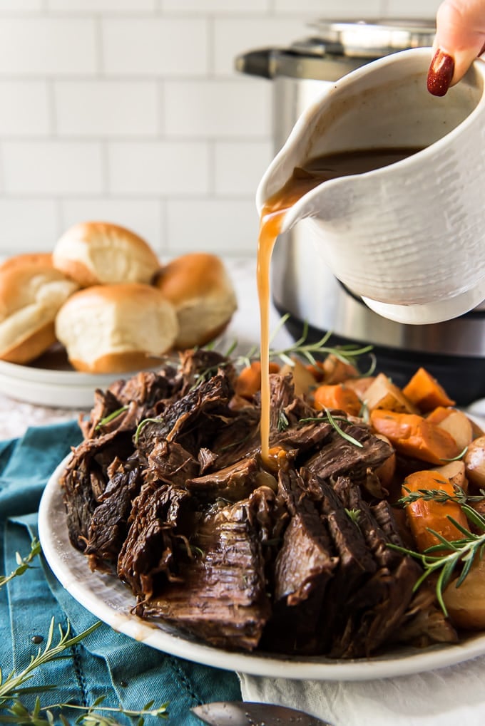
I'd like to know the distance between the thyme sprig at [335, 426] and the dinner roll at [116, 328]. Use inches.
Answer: roughly 10.5 inches
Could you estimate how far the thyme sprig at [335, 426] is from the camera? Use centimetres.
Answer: It's about 64.7 centimetres away.
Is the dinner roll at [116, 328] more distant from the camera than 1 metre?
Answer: no
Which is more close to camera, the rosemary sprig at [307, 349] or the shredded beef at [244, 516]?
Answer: Closer: the shredded beef
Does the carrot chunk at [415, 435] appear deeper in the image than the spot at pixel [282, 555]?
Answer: yes
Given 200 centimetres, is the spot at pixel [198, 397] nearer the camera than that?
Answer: yes
